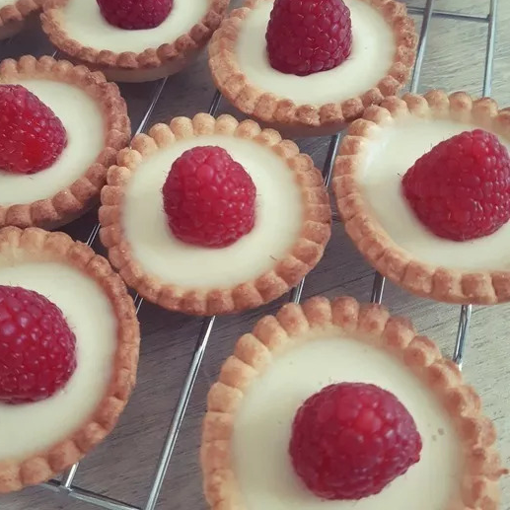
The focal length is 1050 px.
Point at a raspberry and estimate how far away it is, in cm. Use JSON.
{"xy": [352, 441], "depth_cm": 19.0}
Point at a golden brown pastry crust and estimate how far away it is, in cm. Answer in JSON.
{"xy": [247, 289], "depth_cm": 22.6}
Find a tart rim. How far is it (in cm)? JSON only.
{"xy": [369, 332], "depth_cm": 21.8}
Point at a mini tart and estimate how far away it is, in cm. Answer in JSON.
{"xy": [203, 263], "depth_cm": 23.3}
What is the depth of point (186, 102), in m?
0.282
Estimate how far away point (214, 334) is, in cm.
24.2
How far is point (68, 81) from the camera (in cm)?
27.2
